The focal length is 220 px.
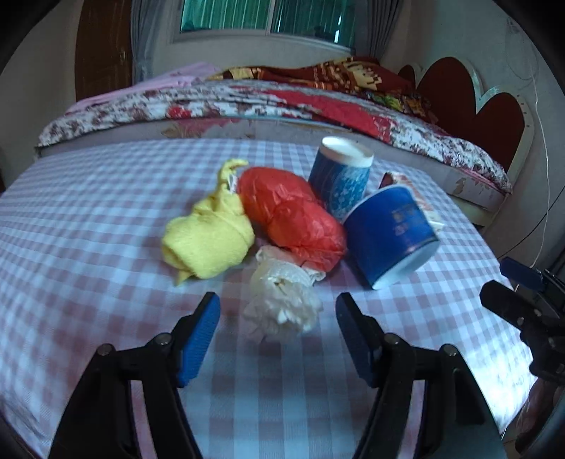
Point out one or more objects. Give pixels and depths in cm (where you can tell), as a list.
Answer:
- red plastic bag [290, 215]: 15.0 cm
- crumpled white bag [282, 307]: 10.0 cm
- upturned patterned cup [340, 176]: 18.0 cm
- yellow wad [208, 240]: 14.4 cm
- tipped blue cup [388, 230]: 13.5 cm
- checked tablecloth [88, 230]

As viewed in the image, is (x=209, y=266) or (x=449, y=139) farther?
(x=449, y=139)

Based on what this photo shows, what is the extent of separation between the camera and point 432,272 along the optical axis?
0.630 feet

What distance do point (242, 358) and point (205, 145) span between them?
14.03 inches

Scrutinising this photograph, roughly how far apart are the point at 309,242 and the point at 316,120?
400 mm

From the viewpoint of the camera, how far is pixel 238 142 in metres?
0.378

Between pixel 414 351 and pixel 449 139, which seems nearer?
pixel 414 351

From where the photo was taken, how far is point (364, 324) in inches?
3.26

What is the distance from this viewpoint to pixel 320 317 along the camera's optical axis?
152mm

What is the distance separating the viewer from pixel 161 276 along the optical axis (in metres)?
0.159

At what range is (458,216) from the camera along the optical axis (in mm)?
294

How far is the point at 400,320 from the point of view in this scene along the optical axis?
15.1cm

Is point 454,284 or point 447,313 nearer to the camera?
point 447,313

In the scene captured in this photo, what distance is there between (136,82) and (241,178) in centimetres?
197.0

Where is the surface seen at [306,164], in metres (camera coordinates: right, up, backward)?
(0.049, 0.125, -0.334)

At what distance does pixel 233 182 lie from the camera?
165 millimetres

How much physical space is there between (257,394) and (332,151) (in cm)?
19.4

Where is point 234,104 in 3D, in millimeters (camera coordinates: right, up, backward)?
(-92, 301, -403)
